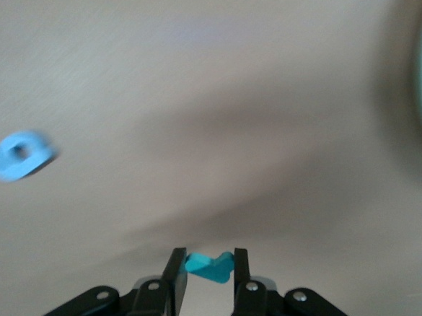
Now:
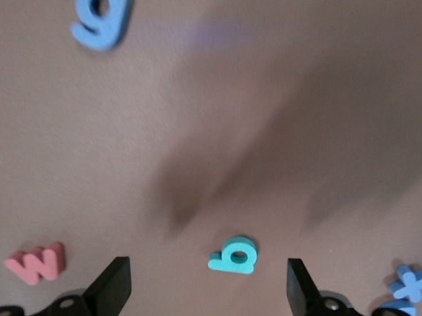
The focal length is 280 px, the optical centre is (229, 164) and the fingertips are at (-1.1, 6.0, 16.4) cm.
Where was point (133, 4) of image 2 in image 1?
[58, 155]
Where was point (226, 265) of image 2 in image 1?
out of view
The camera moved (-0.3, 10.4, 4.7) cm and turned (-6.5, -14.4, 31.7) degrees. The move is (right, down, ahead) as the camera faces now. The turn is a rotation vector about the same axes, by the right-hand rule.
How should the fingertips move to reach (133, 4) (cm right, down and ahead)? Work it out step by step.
In image 1: (58, 155)
Lens distortion: small
Without the rotation = (58, 155) rotated by (6.5, 14.4, -31.7) degrees = (151, 191)
Parallax in y = 191 - 4 = 187 px
Pixels from centre = 191 - 164 = 27 px
Depth = (focal length * move down - pixels from centre * move ahead) / parallax = (280 * 10.4 - 27 * 4.7) / 187 = (2912 - 126.9) / 187 = 2785.1 / 187 = 14.9 cm
Right of the camera = (x - centre x) * depth / focal length = (133 - 229) * 14.9 / 280 = -5.1 cm
Down from the camera = (y - centre y) * depth / focal length = (4 - 164) * 14.9 / 280 = -8.5 cm
From the fingertips = (right, down, depth) - fingertips = (-5.1, -8.5, 14.9) - (-1.1, 6.0, 16.4) = (-4.0, -14.5, -1.5) cm
Between the fingers? no
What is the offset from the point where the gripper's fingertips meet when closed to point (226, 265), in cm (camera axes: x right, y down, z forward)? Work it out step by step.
In image 1: out of view, so can't triangulate
Depth by eye: about 19.3 cm
Right of the camera = (x - centre x) * depth / focal length = (226 - 229) * 19.3 / 280 = -0.2 cm
Down from the camera = (y - centre y) * depth / focal length = (265 - 164) * 19.3 / 280 = 7.0 cm
From the fingertips = (right, down, depth) - fingertips = (-0.2, 7.0, 19.3) - (-1.1, 6.0, 16.4) = (0.9, 1.0, 2.9) cm
Between the fingers? no
